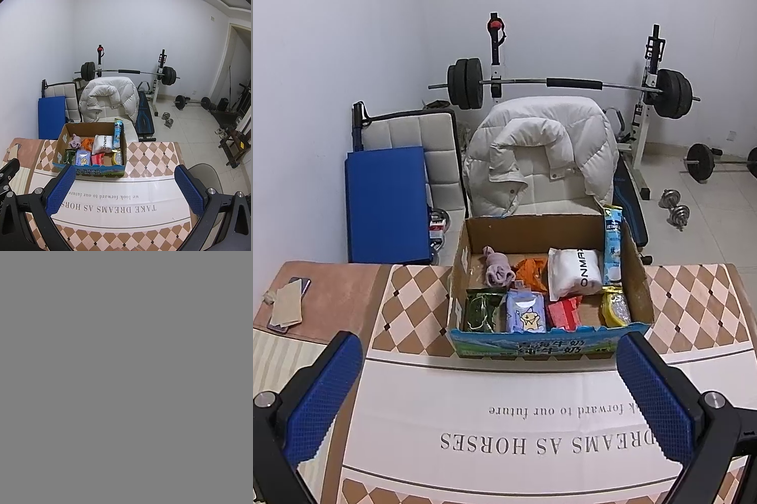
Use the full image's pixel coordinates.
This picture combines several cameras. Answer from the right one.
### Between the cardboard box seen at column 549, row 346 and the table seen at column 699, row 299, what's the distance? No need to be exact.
37 centimetres

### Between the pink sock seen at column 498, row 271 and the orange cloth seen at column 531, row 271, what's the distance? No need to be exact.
6 centimetres

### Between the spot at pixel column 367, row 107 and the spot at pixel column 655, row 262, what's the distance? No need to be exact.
156 centimetres

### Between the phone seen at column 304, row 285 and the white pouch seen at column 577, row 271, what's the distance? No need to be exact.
62 centimetres

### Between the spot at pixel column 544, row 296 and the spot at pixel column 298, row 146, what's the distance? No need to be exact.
77 centimetres

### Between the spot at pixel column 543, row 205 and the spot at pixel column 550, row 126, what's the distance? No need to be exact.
33 centimetres

